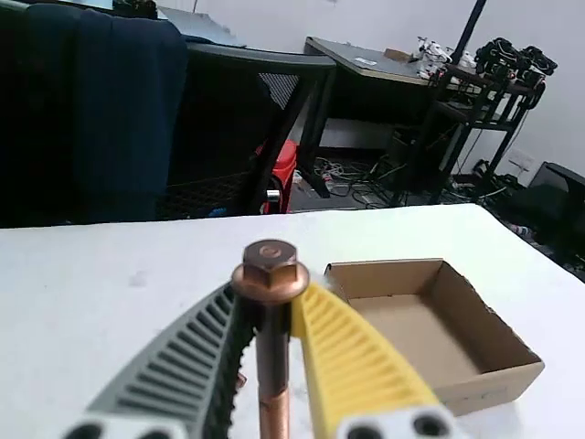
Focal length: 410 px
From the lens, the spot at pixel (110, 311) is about 363 millimeters away.
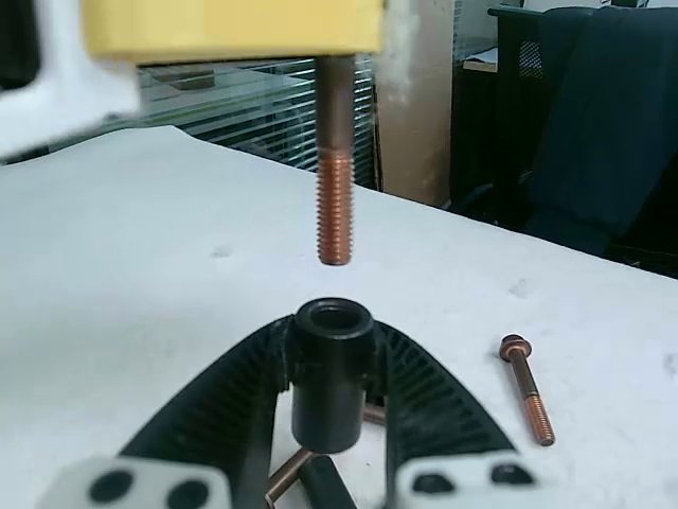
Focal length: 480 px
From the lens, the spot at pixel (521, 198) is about 514 millimeters away.
